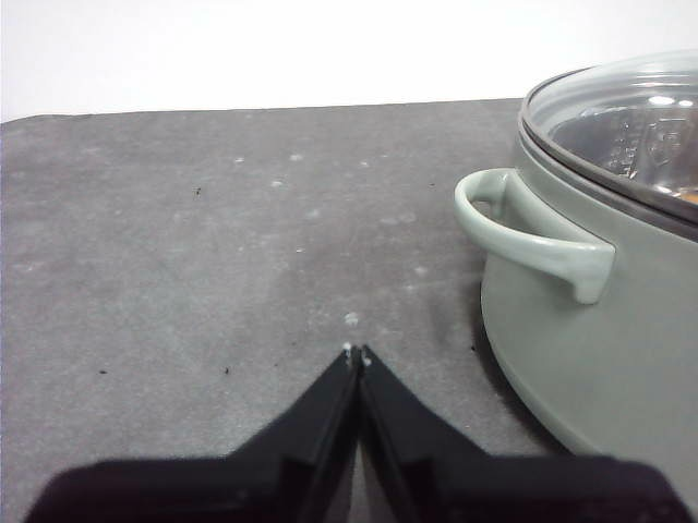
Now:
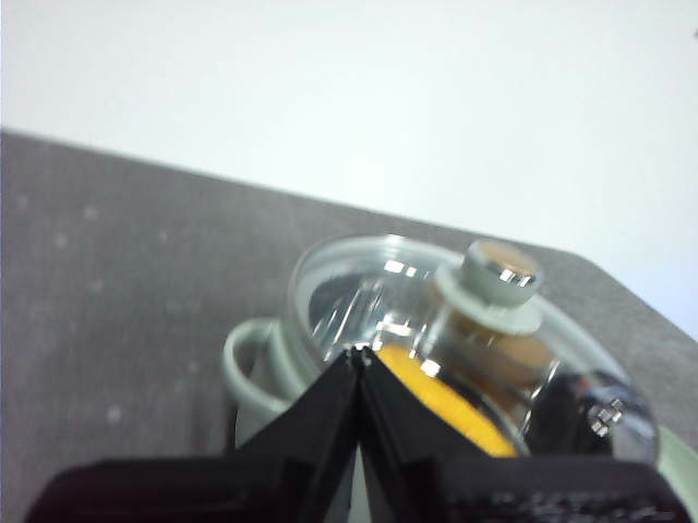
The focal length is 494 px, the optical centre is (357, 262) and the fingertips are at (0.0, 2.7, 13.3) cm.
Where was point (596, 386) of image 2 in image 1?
out of view
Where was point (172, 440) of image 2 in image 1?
[414, 337]
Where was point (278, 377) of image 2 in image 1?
[532, 219]
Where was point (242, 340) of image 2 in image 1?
[476, 189]
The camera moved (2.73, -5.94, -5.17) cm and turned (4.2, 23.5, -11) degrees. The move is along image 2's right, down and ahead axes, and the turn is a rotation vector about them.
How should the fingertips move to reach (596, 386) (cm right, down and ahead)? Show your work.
In image 1: out of view, so can't triangulate
Depth by eye ≈ 33.3 cm
Right of the camera = (x - centre x) × depth / focal length = (596 - 357) × 33.3 / 494 = 16.1 cm
Down from the camera = (y - centre y) × depth / focal length = (386 - 262) × 33.3 / 494 = 8.4 cm
From the fingertips = (right, down, depth) - fingertips = (16.1, 8.4, 33.3) - (0.0, 2.7, 13.3) = (16.1, 5.7, 20.0) cm
If I closed now, would that point be between the fingertips? no
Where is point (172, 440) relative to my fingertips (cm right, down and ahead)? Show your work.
In image 1: (414, 337)
Lens distortion: small
Without the rotation = (414, 337) rotated by (-4.2, -23.5, 11) degrees = (187, 369)
Parallax in y = 369 - 440 = -71 px
Pixels from centre = 369 - 262 = 107 px
Depth = (focal length × move down - pixels from centre × move ahead) / parallax = (494 × (-5.94) - 107 × (-5.17)) / (-71) = (-2934.36 - (-553.19)) / (-71) = -2381.17 / (-71) = 33.5 cm
Right of the camera ≈ -12.4 cm
Down from the camera ≈ 12.0 cm
From the fingertips = (right, down, depth) - fingertips = (-12.4, 12.0, 33.5) - (0.0, 2.7, 13.3) = (-12.4, 9.3, 20.2) cm
If I closed now, would that point be between the fingertips? no
